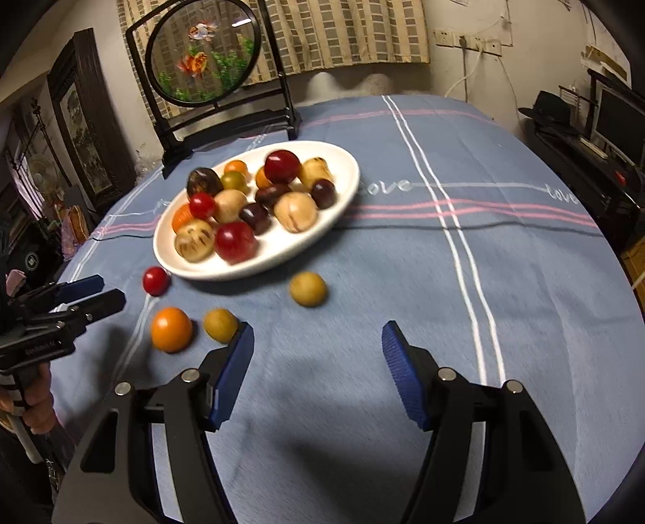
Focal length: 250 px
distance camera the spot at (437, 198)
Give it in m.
0.229 meters.
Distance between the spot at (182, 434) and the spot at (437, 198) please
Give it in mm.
266 millimeters.
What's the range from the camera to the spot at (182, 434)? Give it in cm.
4.6 centimeters.
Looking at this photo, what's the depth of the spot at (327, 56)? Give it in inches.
29.5 inches.
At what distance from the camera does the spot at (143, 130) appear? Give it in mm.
1112 millimeters.
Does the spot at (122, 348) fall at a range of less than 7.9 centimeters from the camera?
No.
